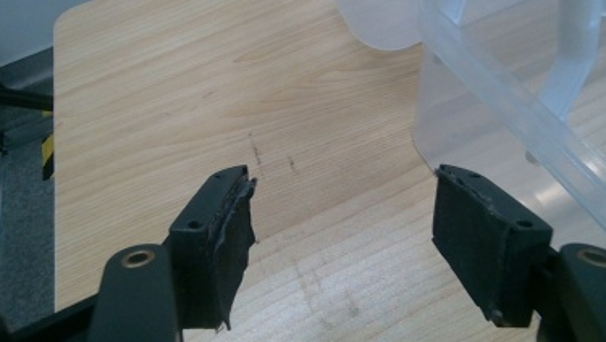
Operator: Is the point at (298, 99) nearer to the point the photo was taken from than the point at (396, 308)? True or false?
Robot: false
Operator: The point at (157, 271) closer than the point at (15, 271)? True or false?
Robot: true
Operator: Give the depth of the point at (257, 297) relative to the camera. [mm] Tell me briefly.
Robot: Around 201 mm.
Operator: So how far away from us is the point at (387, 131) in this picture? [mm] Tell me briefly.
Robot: Looks like 241 mm.
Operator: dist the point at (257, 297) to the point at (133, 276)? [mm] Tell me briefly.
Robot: Best guess: 149 mm.
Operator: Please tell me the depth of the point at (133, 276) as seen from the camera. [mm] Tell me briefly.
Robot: Maybe 62 mm.
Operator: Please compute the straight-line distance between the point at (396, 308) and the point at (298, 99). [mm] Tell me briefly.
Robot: Around 162 mm.
